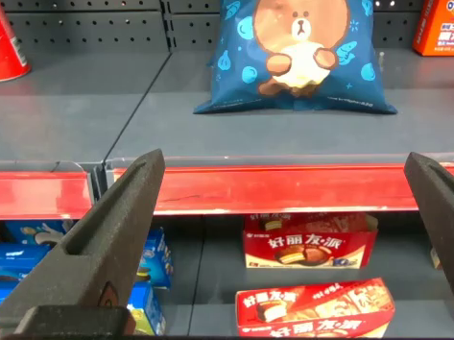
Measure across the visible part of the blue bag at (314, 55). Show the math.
True span ≈ 16.2 cm
Opposite edges: (214, 55), (375, 55)
Span in the image = 375 − 214 = 161 px
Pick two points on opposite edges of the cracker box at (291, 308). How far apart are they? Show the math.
True span ≈ 25.3 cm
Opposite edges: (236, 308), (394, 308)
Span in the image = 394 − 236 = 158 px
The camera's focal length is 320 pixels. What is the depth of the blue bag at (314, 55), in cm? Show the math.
Distance = focal length × true span ÷ span in the image = 320 × 16.2 ÷ 161 = 32.2 cm
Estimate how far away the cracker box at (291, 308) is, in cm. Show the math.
Distance = focal length × true span ÷ span in the image = 320 × 25.3 ÷ 158 = 51.2 cm
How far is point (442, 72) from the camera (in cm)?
43.4
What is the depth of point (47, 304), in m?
0.063
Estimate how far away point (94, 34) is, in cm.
48.5
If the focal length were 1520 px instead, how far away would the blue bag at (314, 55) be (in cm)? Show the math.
Distance = focal length × true span ÷ span in the image = 1520 × 16.2 ÷ 161 = 152.9 cm
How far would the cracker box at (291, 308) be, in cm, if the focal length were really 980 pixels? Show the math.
Distance = focal length × true span ÷ span in the image = 980 × 25.3 ÷ 158 = 156.9 cm
